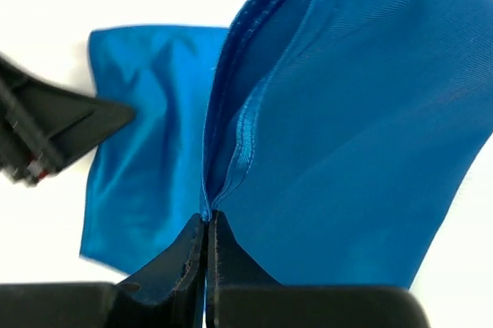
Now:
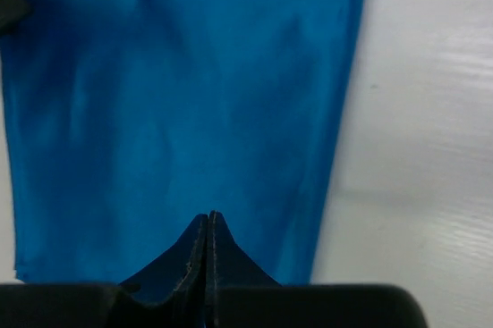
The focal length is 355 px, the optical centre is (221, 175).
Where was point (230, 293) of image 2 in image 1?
on the gripper
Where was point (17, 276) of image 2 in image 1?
[94, 255]
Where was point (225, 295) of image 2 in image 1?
on the gripper
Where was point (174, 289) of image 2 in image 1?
on the gripper
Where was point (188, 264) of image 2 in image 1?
on the gripper
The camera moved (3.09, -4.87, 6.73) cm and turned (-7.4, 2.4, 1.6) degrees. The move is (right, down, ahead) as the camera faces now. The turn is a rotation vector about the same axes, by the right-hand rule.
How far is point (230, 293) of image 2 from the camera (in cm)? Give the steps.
Match in image 1: it moves with the camera, so can't triangulate
Depth by eye ≈ 3.4 cm
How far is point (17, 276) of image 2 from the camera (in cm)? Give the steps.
Match in image 1: (94, 255)
Lens distortion: small
With the camera's turn undone = (94, 255) rotated by (7.4, -2.4, -1.6) degrees = (81, 212)
Parallax in x = 81 - 17 = 64 px
Pixels from centre = 81 - 221 = -140 px
Depth = (focal length × move right - pixels from centre × move ahead) / parallax = (355 × 3.09 - (-140) × 6.73) / 64 = (1096.95 - (-942.2)) / 64 = 2039.15 / 64 = 31.9 cm
